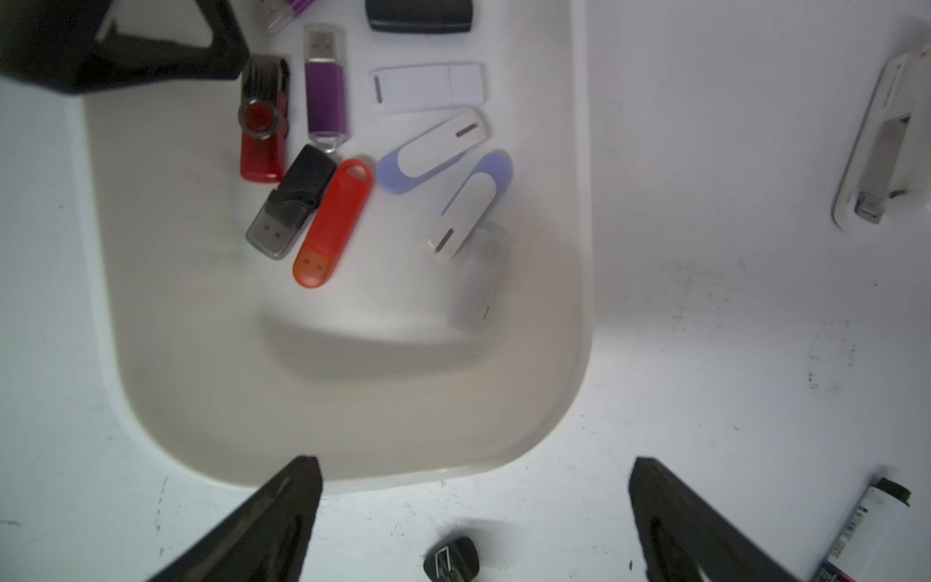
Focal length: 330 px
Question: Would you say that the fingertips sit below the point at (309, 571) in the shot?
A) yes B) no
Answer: B)

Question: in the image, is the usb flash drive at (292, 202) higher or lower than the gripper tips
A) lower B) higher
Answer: B)

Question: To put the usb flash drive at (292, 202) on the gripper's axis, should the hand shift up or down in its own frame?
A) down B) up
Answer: B)

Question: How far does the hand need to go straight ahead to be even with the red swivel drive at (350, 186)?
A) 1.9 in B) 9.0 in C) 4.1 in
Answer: C)

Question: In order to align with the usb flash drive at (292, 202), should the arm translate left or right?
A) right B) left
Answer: B)

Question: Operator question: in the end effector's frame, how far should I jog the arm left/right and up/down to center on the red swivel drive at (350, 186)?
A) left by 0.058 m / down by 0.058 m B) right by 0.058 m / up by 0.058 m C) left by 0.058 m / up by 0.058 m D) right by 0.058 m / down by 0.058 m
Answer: C)

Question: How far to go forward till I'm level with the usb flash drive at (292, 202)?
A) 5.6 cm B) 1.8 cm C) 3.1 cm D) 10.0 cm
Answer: D)

